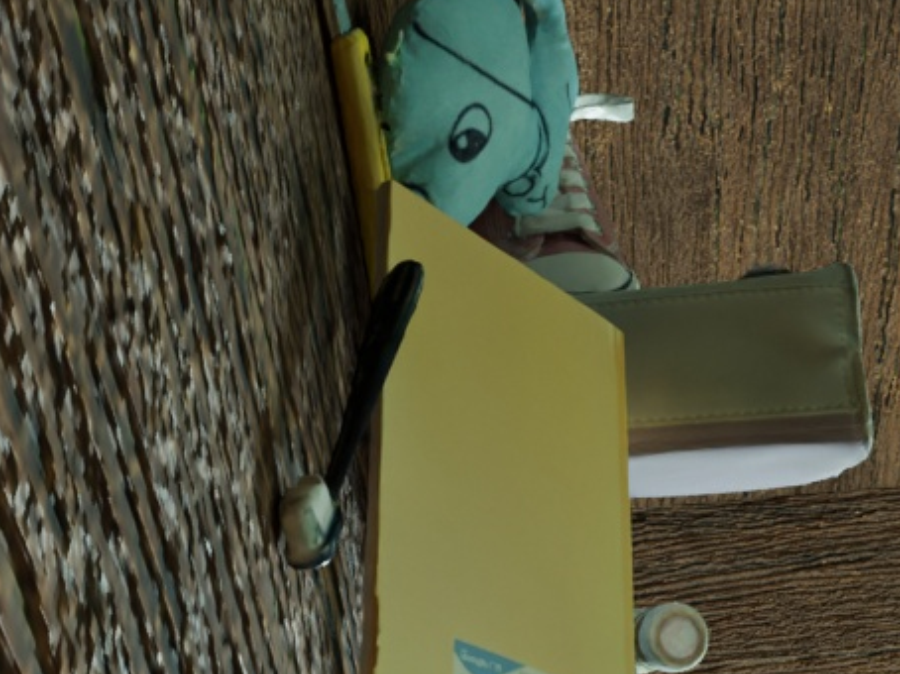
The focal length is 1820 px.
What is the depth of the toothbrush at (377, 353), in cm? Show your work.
Edges: (397, 265), (297, 568)
True size across the view ≈ 9.6 cm
Size in pixels = sqrt((397 - 297)^2 + (568 - 265)^2) = 319 px
Distance = focal length * true size / size in pixels = 1820 * 9.6 / 319 = 54.8 cm
